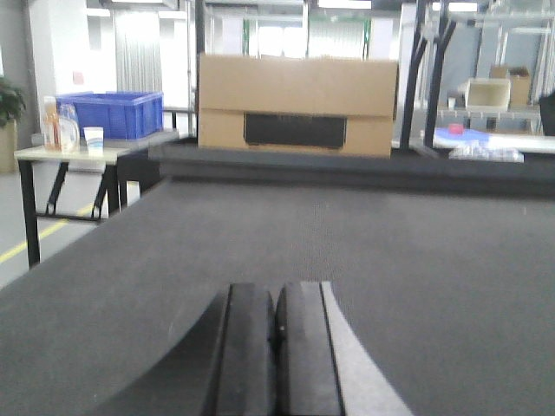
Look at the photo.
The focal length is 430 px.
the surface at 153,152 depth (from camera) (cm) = 104.0
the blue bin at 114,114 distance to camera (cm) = 162.3
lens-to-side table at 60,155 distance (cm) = 150.7
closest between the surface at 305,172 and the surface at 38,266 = surface at 38,266
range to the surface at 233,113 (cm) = 102.1
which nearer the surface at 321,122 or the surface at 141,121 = surface at 321,122
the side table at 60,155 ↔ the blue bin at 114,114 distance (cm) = 24.8
